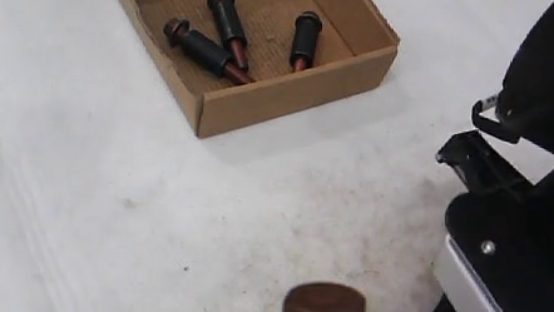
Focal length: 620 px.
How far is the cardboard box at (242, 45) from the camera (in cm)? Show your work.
Actual size ≈ 17.5 cm
Opposite edges: (146, 45), (396, 45)
Size in pixels = 396 - 146 = 250 px
Distance = focal length · actual size / size in pixels = 620 · 17.5 / 250 = 43.4 cm
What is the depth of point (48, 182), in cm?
37.0
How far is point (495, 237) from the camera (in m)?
0.23
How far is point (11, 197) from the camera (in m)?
0.36
